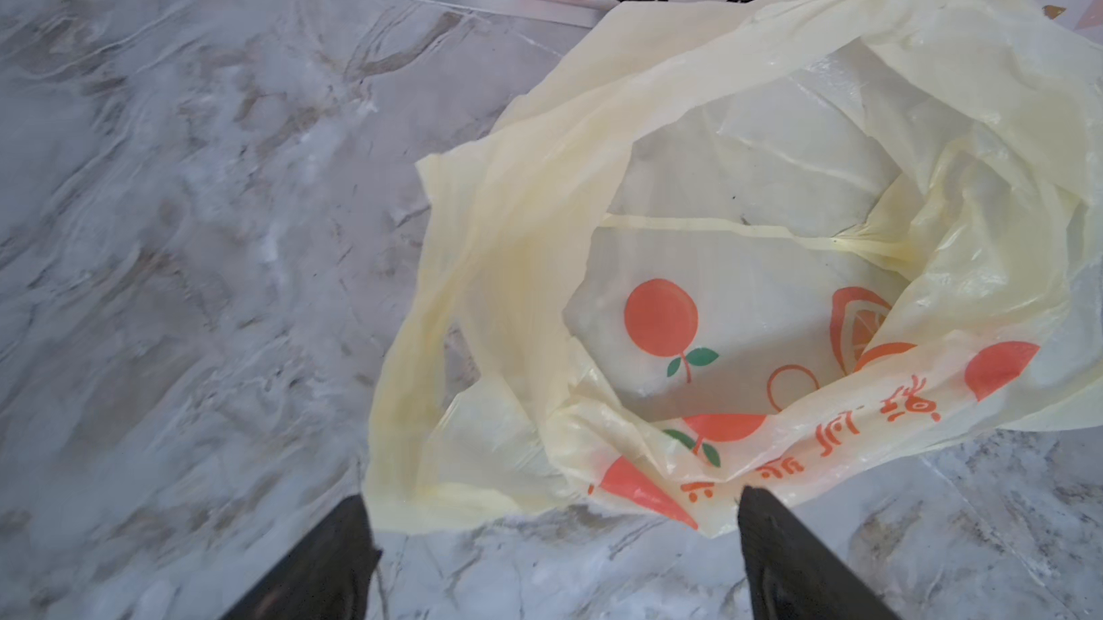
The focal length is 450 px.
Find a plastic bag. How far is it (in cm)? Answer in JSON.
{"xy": [1005, 119], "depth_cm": 23.2}
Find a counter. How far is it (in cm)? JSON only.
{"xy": [166, 189], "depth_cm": 25.0}
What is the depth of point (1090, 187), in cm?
22.4
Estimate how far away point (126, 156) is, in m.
0.25
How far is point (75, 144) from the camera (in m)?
0.25
